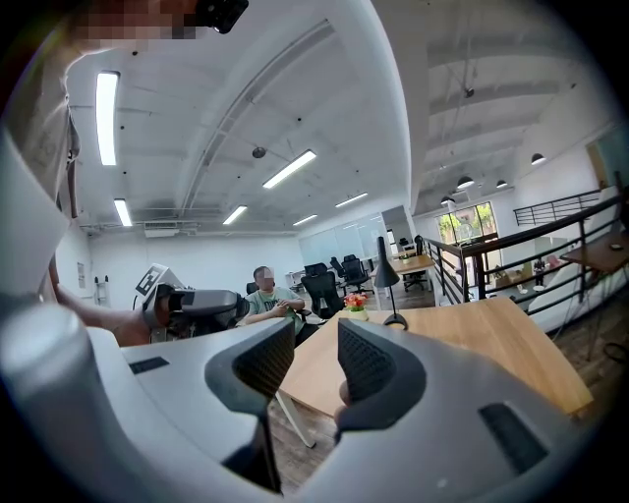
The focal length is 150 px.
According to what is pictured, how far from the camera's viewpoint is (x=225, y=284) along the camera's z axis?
445.0cm

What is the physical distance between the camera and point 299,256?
6642 millimetres

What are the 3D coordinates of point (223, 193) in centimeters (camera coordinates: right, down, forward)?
(-259.4, -155.3, 363.8)

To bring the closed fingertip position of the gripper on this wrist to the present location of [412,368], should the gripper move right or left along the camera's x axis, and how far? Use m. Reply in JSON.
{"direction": "right", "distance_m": 0.048}

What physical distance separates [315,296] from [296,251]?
465.8 cm

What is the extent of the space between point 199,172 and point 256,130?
144.8cm

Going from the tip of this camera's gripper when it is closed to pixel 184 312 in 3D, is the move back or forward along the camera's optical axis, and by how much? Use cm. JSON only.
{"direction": "forward", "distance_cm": 3.3}

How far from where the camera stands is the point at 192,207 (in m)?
3.539

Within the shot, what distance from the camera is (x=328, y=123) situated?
228.0 cm

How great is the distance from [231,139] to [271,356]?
3.177 metres

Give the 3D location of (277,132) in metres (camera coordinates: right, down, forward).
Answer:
(-0.696, -2.132, 2.262)

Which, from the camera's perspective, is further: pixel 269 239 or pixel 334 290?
pixel 269 239

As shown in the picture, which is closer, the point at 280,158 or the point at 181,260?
the point at 280,158

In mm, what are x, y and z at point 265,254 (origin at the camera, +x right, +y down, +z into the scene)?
(-2072, 292, 5974)

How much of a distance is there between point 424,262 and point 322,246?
4539mm

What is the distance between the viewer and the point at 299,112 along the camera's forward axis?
193.1 centimetres

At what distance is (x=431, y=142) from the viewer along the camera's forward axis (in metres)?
2.600

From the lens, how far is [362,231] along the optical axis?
5.584 m

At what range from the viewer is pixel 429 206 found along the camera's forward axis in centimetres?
495.6

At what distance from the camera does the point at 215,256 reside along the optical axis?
4.456 metres

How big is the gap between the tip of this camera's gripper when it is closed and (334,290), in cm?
206.9

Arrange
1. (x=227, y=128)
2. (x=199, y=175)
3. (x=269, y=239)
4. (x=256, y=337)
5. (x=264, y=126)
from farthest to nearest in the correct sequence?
(x=269, y=239), (x=199, y=175), (x=264, y=126), (x=227, y=128), (x=256, y=337)

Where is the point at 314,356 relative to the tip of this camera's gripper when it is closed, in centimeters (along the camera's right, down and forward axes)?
(0.4, 50.3, 55.3)

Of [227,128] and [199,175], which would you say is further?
[199,175]

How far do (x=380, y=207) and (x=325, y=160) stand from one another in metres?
2.893

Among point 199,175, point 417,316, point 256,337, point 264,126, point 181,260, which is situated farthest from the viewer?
point 181,260

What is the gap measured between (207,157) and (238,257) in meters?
3.731
